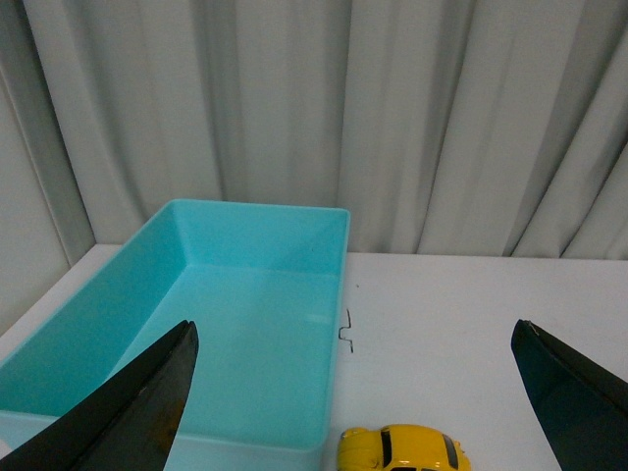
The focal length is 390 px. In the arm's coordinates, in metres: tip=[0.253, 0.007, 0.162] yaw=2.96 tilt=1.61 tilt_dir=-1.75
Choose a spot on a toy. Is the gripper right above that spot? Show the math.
Toy: at (393, 446)
Spot straight below the gripper: below the picture
Offset right in the picture ≈ 0.058 m
Offset up in the picture ≈ 0.112 m
Picture right, in the arm's axes = (cos(yaw), sin(yaw)) = (cos(2.96), sin(2.96)) = (-0.984, 0.181)
Picture up, in the arm's axes = (-sin(yaw), cos(yaw)) = (-0.181, -0.984)
Move = offset right × picture right + offset up × picture up = 0.058 × (-0.984, 0.181) + 0.112 × (-0.181, -0.984) = (-0.077, -0.100) m
Goal = tip + move = (0.253, 0.007) + (-0.077, -0.100) = (0.176, -0.093) m
Distance to move = √((-0.077)² + (-0.100)²) = 0.126 m
Lined up (within 0.02 m)? 0.126 ≥ 0.02, so no
